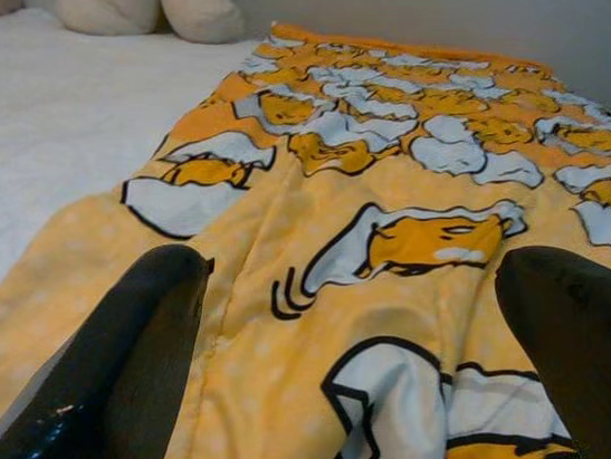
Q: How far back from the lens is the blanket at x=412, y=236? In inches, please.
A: about 16.6 inches
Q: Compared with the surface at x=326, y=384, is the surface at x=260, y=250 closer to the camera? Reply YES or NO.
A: NO
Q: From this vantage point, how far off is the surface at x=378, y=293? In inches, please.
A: about 12.7 inches
